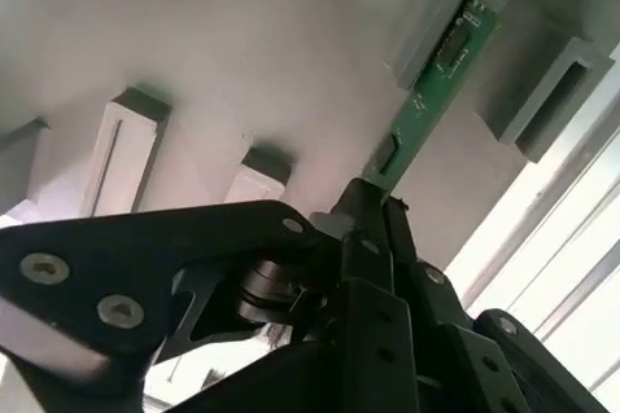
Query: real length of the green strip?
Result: roughly 6.1 cm
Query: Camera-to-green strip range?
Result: roughly 14.7 cm
